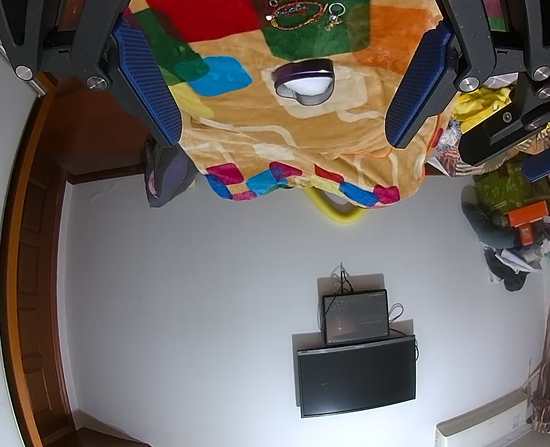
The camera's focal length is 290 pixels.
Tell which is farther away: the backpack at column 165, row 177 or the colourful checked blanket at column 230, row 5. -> backpack
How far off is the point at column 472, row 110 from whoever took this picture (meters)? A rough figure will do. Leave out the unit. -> 0.6
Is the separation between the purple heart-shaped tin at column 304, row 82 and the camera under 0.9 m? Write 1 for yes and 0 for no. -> 1
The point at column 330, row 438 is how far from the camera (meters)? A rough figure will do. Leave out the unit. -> 1.4
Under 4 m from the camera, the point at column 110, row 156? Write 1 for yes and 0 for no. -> 1
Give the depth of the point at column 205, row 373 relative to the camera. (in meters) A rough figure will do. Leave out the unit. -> 1.6
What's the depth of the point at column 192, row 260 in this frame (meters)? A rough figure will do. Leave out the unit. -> 1.7
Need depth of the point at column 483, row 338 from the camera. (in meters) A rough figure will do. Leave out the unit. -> 1.5
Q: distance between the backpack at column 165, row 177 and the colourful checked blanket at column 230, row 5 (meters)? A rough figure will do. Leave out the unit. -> 1.4
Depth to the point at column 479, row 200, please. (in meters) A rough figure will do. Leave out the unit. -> 1.7
